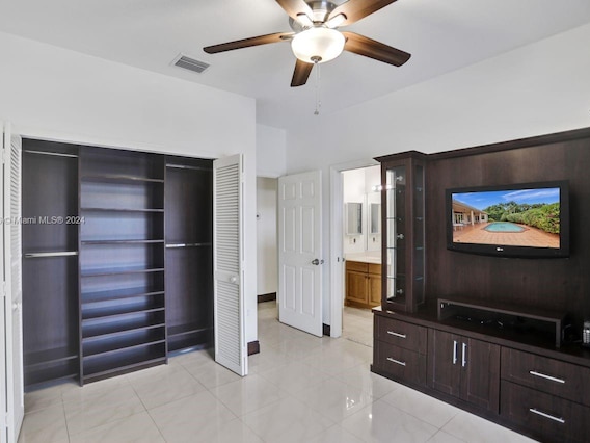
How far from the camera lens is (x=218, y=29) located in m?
2.47

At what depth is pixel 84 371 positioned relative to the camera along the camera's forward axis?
3163 mm

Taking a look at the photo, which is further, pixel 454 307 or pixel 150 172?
pixel 150 172

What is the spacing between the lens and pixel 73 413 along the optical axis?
2.55 meters

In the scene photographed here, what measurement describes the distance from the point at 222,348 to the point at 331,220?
6.68ft

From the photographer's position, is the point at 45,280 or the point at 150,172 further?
the point at 150,172

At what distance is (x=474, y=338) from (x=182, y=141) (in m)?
3.21

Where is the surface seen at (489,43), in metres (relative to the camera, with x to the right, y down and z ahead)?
(1.56, -1.43, 2.67)

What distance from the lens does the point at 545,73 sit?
8.63 feet

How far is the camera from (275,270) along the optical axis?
6.27 m

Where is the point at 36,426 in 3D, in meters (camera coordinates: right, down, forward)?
(-1.89, 1.50, 2.37)

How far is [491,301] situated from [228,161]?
2.74m

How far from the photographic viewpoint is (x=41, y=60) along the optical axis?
265cm

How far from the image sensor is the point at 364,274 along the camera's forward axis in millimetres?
5375

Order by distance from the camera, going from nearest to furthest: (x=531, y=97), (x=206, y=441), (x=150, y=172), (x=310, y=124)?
(x=206, y=441)
(x=531, y=97)
(x=150, y=172)
(x=310, y=124)

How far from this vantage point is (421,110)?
134 inches

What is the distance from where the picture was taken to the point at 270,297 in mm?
6231

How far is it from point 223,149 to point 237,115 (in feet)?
1.42

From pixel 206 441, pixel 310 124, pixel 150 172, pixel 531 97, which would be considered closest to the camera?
pixel 206 441

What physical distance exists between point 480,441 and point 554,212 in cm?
169

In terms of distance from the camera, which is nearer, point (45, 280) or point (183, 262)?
point (45, 280)

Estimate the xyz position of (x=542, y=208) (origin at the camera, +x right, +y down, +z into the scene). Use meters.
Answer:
(1.85, -0.10, 2.50)

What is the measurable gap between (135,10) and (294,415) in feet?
10.4
